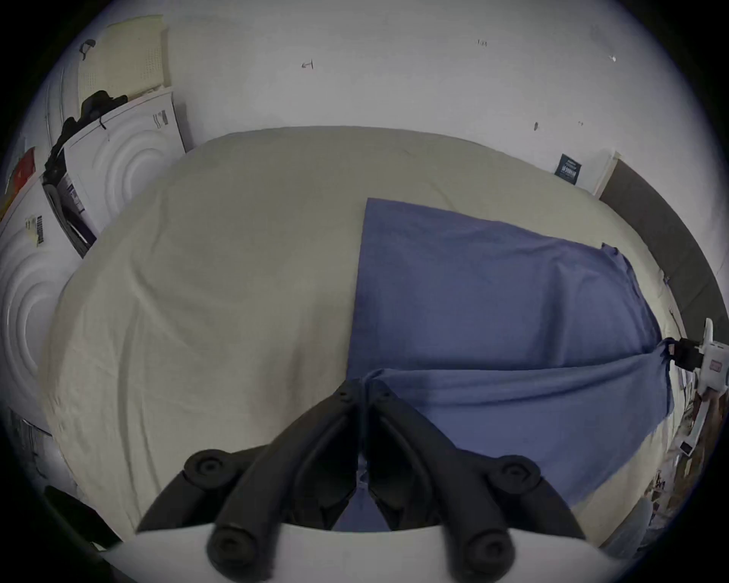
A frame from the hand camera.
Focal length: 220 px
> From this vantage point, how far off is the surface at 281,395, in cm? No need to be exact. Answer in JSON.
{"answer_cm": 13}
> Please tell me the depth of the surface at 330,129 as seen from the camera. (Unit: cm) No need to be exact. Answer in JSON.
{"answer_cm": 60}
> How distant is the surface at 330,129 from the surface at 294,210, in cm? No need to be exact. Answer in JSON.
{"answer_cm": 58}
